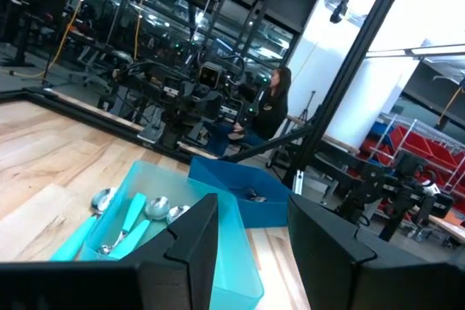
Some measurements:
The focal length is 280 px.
For alignment with the teal tray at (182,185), the direction of travel is left.
Looking through the camera, the teal tray is about 49 centimetres away.
